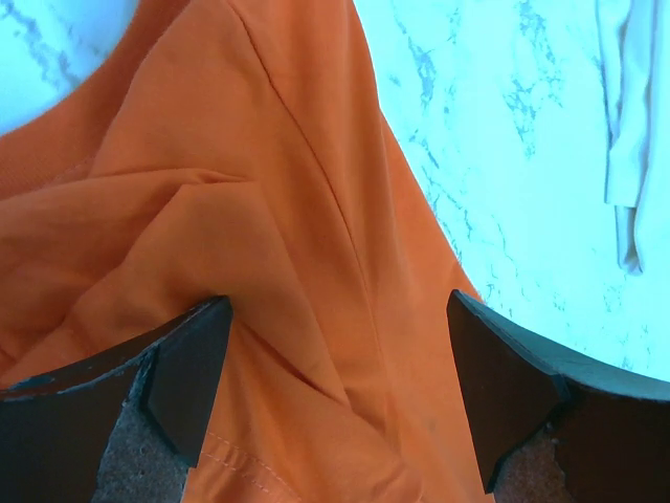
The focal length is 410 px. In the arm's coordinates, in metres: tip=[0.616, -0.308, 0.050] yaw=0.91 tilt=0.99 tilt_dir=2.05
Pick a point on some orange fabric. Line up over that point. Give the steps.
Orange fabric: at (243, 173)
Spot straight below the gripper: (316, 300)
Gap right in the picture ~ -0.029 m
Gap up in the picture ~ 0.047 m
Picture right, in the arm's axes = (cos(yaw), sin(yaw)) = (cos(0.91), sin(0.91)) = (0.614, 0.790)
Picture up, in the arm's axes = (-sin(yaw), cos(yaw)) = (-0.790, 0.614)
Move = gap right * picture right + gap up * picture up = -0.029 * (0.614, 0.790) + 0.047 * (-0.790, 0.614) = (-0.055, 0.006) m
Target = tip + move = (0.616, -0.308) + (-0.055, 0.006) = (0.561, -0.302) m
Length of the move = sqrt((-0.055)**2 + 0.006**2) = 0.055 m
Lined up before the move (within 0.02 m)? 0.055 >= 0.02, so no
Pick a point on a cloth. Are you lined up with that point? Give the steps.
Cloth: at (633, 26)
Spot straight below the gripper: (316, 300)
Gap right in the picture ~ 0.253 m
Gap up in the picture ~ 0.175 m
Picture right, in the arm's axes = (cos(yaw), sin(yaw)) = (cos(0.91), sin(0.91)) = (0.614, 0.790)
Picture up, in the arm's axes = (-sin(yaw), cos(yaw)) = (-0.790, 0.614)
Move = gap right * picture right + gap up * picture up = 0.253 * (0.614, 0.790) + 0.175 * (-0.790, 0.614) = (0.017, 0.307) m
Target = tip + move = (0.616, -0.308) + (0.017, 0.307) = (0.633, -0.001) m
Length of the move = sqrt(0.017**2 + 0.307**2) = 0.307 m
Lined up (within 0.02 m)? 0.307 >= 0.02, so no
